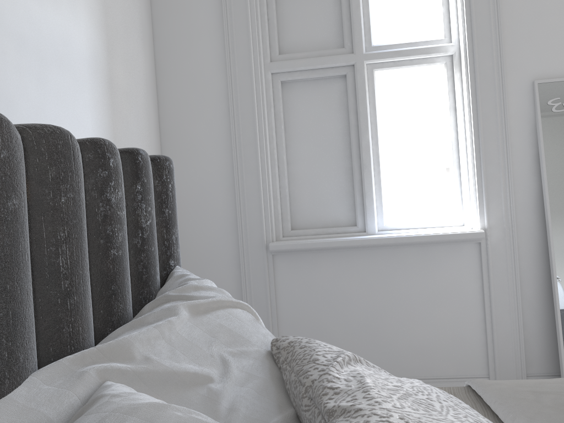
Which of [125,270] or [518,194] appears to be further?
[518,194]

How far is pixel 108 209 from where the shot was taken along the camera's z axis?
0.95m

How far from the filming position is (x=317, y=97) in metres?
2.74

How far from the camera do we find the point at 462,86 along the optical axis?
2.57 metres

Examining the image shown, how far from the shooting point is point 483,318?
251cm

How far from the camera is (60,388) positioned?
0.68 m

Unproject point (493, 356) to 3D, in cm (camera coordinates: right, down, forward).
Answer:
(108, 74, 249)

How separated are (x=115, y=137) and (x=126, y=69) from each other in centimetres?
39

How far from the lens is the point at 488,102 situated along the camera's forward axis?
2.47 metres

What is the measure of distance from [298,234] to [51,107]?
4.74ft

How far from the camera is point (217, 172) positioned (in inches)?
105

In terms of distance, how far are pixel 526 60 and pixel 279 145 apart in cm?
133

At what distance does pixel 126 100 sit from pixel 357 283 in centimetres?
147

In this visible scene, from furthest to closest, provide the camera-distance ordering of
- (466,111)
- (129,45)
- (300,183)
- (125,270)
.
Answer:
(300,183)
(466,111)
(129,45)
(125,270)

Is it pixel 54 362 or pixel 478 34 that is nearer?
pixel 54 362

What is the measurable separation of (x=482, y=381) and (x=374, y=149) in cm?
165

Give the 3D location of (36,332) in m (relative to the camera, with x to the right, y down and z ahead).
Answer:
(-0.37, 0.19, 0.73)

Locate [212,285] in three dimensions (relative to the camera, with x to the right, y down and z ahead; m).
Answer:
(-0.17, 0.19, 1.22)

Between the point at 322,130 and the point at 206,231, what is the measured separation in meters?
0.85

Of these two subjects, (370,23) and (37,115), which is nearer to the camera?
(37,115)

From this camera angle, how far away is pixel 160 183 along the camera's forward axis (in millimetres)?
1256

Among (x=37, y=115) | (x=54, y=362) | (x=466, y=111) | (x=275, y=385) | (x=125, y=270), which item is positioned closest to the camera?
(x=54, y=362)

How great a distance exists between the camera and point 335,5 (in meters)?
2.72
